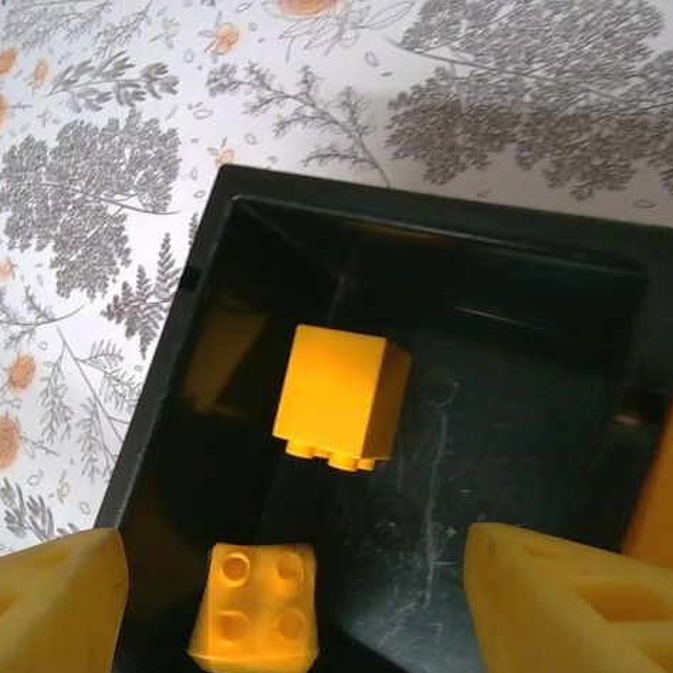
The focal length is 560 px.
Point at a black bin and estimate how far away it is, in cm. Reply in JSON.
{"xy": [544, 325], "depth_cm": 17.6}
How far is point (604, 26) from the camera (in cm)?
19.2
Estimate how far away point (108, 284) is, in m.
0.284
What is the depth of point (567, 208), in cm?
18.7
